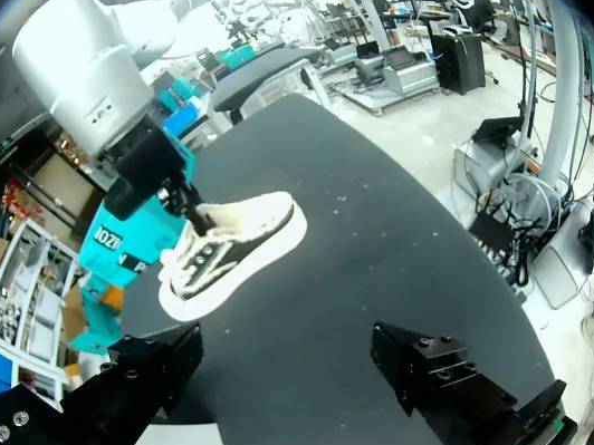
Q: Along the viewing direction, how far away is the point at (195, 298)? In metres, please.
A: The point at (195, 298) sits about 0.303 m away.
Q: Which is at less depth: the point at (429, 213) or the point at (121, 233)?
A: The point at (429, 213).
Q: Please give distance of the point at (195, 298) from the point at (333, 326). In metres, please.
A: Estimated: 0.197 m.
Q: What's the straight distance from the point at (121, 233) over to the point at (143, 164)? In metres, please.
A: 0.298 m
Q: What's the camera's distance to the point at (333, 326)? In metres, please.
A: The camera is 0.234 m from the point at (333, 326).
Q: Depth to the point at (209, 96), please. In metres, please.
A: About 1.653 m.
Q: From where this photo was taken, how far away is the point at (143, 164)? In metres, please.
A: 0.200 m or so.
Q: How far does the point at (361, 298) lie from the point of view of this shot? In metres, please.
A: It's 0.240 m away.
